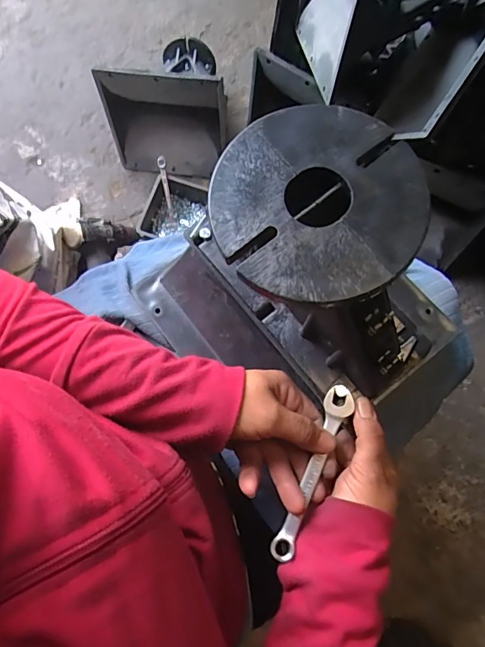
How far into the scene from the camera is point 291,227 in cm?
23.6

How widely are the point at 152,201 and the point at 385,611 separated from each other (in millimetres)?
851

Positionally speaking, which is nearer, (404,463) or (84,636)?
(84,636)

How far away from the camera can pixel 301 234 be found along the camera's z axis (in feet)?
0.770

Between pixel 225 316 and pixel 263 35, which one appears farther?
pixel 263 35

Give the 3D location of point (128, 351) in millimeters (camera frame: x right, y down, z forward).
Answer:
(-82, 20, 316)

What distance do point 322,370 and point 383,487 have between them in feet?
0.323

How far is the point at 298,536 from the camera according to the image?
334 millimetres

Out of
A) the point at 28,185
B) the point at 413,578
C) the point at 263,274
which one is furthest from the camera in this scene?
the point at 28,185

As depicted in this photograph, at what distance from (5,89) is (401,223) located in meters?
1.142

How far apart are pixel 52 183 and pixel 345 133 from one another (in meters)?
0.887

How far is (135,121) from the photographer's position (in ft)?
2.976

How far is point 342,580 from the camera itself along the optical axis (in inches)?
11.69

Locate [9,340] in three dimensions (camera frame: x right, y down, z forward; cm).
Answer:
(-16.2, 1.2, 30.7)

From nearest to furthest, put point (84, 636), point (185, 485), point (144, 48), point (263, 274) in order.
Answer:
1. point (84, 636)
2. point (263, 274)
3. point (185, 485)
4. point (144, 48)

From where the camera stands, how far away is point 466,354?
1.582ft

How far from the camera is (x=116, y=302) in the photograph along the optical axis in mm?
455

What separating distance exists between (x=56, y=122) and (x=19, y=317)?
2.876 ft

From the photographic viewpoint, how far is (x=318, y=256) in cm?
23.1

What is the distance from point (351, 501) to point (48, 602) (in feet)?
0.693

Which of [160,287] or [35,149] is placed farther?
[35,149]

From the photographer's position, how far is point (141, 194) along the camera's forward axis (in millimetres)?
964

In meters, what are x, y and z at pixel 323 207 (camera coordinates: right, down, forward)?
(0.046, -0.066, 0.249)
